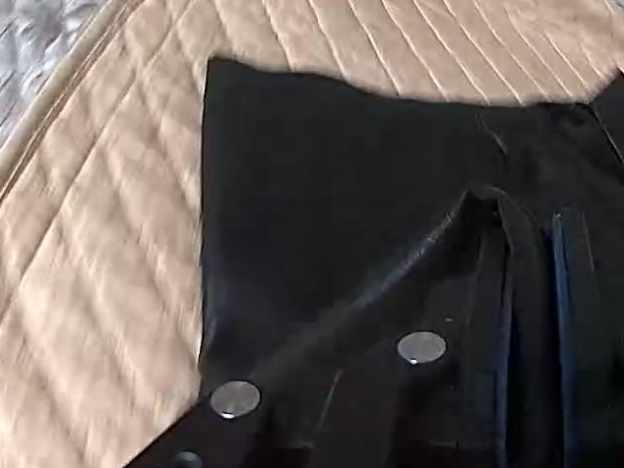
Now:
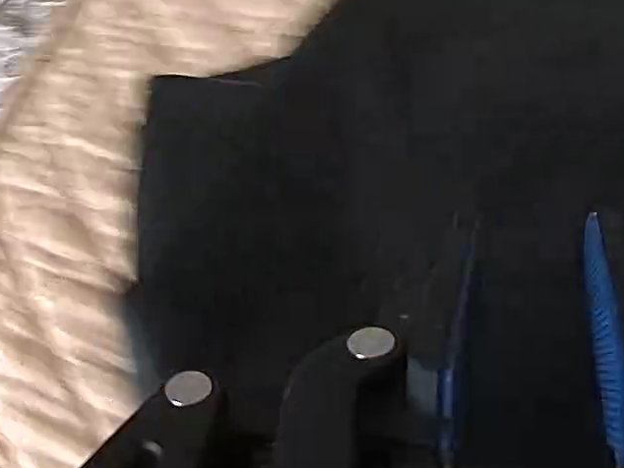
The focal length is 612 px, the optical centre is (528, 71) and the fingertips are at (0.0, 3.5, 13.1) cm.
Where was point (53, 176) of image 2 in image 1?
[133, 96]
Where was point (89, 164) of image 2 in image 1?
[161, 97]
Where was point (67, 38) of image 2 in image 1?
out of view
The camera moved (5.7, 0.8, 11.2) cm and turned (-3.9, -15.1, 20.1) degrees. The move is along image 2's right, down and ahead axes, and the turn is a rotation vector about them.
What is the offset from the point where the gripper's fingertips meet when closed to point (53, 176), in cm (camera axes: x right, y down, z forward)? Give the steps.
In image 1: (133, 96)
Lens distortion: too large to triangulate
Estimated depth ≈ 15.0 cm
Right of the camera ≈ -15.2 cm
Down from the camera ≈ 3.4 cm
From the fingertips = (right, down, depth) - fingertips = (-15.2, 3.4, 15.0) - (0.0, 3.5, 13.1) = (-15.2, -0.1, 1.9) cm
Between the fingers? no
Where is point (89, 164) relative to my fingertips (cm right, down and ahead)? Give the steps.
In image 1: (161, 97)
Lens distortion: too large to triangulate
Estimated depth ≈ 15.7 cm
Right of the camera ≈ -14.1 cm
Down from the camera ≈ 3.0 cm
From the fingertips = (right, down, depth) - fingertips = (-14.1, 3.0, 15.7) - (0.0, 3.5, 13.1) = (-14.1, -0.5, 2.6) cm
Between the fingers? no
